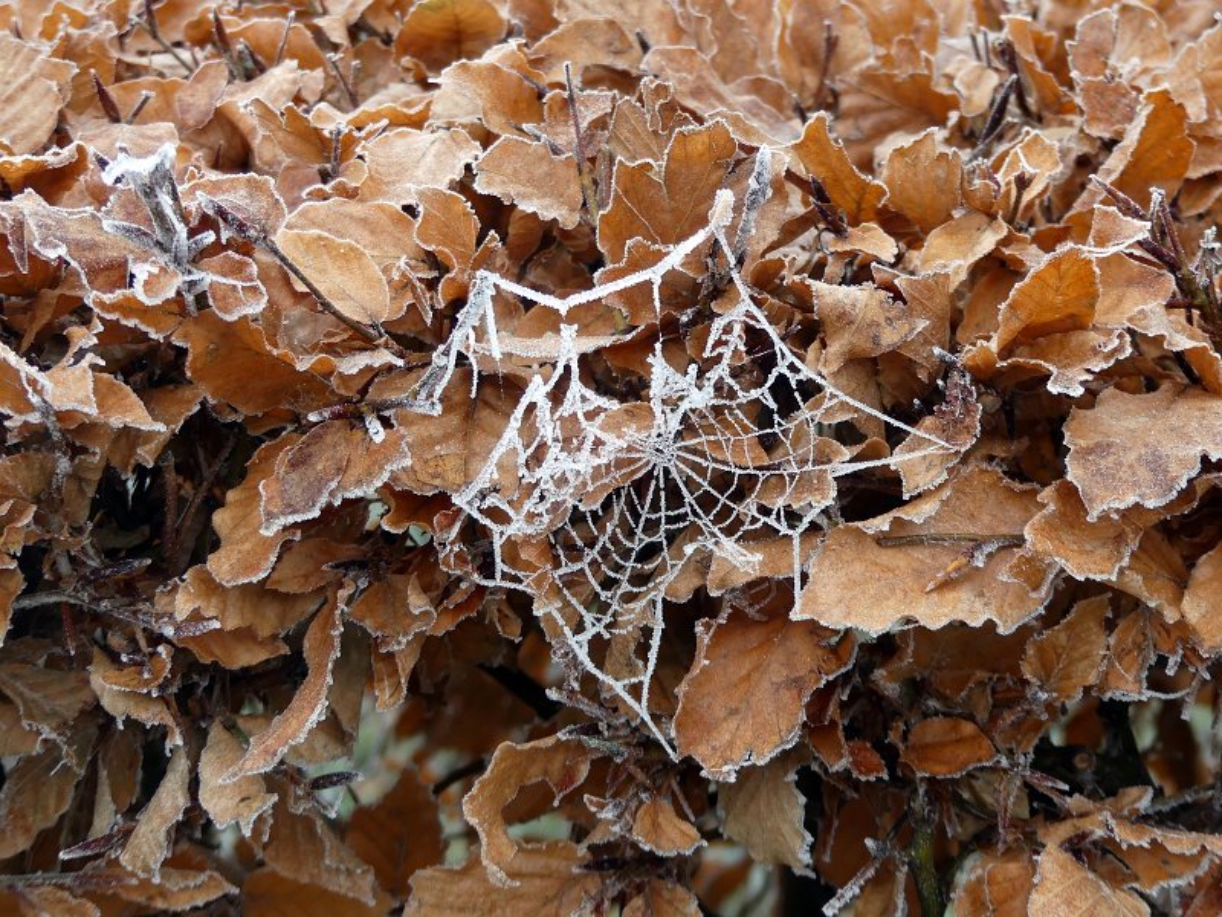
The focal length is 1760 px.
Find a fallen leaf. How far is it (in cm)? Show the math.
Location: (752, 686)
Endpoints: (686, 754), (813, 624)
Apparent size = sqrt((813 - 686)^2 + (754 - 624)^2) = 182 px
Physical size: about 5.2 cm
Depth = focal length * physical size / apparent size = 1760 * 5.2 / 182 = 50.3 cm
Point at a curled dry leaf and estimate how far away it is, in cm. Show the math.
Location: (931, 560)
Endpoints: (802, 596), (1034, 511)
Apparent size = sqrt((1034 - 802)^2 + (596 - 511)^2) = 247 px
Physical size: about 6.8 cm
Depth = focal length * physical size / apparent size = 1760 * 6.8 / 247 = 48.5 cm
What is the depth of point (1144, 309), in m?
0.488
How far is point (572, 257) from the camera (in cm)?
55.8
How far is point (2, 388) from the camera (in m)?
0.480
